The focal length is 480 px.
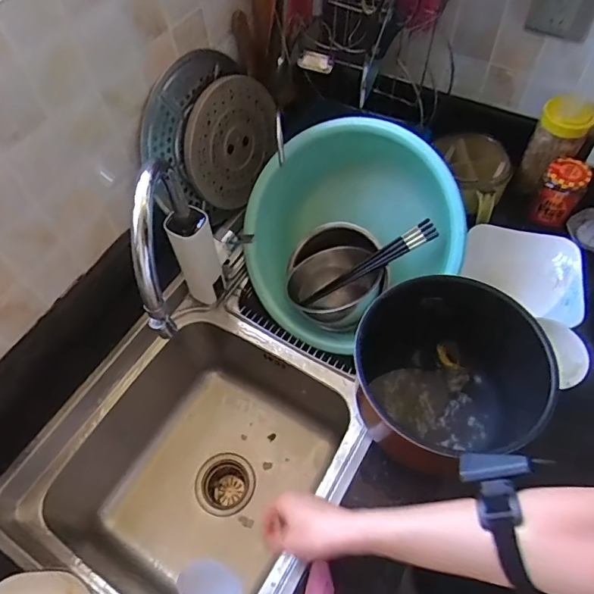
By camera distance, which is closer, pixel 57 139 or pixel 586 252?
pixel 57 139

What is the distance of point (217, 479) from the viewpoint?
933 mm

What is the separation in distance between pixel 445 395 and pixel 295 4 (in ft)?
2.084

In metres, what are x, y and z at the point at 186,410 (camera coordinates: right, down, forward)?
(-0.224, 0.228, 0.968)

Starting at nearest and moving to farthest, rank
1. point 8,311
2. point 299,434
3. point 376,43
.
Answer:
point 8,311
point 376,43
point 299,434

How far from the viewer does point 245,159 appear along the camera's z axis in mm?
879

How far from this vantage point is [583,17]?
721 millimetres

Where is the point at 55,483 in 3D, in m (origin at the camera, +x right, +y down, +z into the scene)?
(-0.373, 0.289, 0.744)

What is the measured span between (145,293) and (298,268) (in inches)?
15.97

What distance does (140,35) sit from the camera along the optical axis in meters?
0.634

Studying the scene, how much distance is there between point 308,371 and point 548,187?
503 mm

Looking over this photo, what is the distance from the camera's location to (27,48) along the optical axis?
521 mm

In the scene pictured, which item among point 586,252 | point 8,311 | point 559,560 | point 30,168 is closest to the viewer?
point 559,560

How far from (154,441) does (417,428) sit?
535 mm

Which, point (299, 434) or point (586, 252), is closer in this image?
point (586, 252)

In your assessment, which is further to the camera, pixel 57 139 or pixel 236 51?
pixel 236 51

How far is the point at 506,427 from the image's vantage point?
0.632 m

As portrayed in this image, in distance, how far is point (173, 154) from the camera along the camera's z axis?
0.754 m

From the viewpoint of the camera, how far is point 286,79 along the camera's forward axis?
0.903 m

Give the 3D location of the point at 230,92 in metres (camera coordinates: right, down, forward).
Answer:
(-0.110, -0.340, 0.801)

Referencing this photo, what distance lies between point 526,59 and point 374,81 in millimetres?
282

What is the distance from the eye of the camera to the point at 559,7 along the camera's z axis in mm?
726

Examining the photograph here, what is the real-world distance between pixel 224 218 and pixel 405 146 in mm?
348
